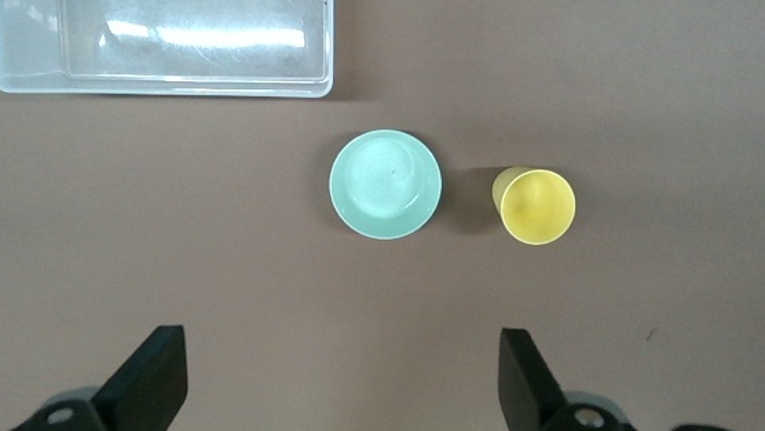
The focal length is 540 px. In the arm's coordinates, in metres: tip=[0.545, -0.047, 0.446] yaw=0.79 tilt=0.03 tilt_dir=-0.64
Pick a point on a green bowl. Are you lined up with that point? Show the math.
Green bowl: pixel (385, 181)
Going straight down, the gripper lands at: (365, 168)
Gap right in the picture ≈ 0.023 m
Gap up in the picture ≈ -0.015 m
Picture right, in the arm's axes = (cos(yaw), sin(yaw)) = (cos(0.79), sin(0.79)) = (0.704, 0.710)
Picture up, in the arm's axes = (-sin(yaw), cos(yaw)) = (-0.710, 0.704)
Move = gap right * picture right + gap up * picture up = 0.023 * (0.704, 0.710) + (-0.015) * (-0.710, 0.704) = (0.027, 0.006) m
New position = tip + move = (0.545, -0.047) + (0.027, 0.006) = (0.572, -0.041) m
Length of the move = sqrt(0.027^2 + 0.006^2) = 0.028 m
Lined up (within 0.02 m)? 0.028 >= 0.02, so no
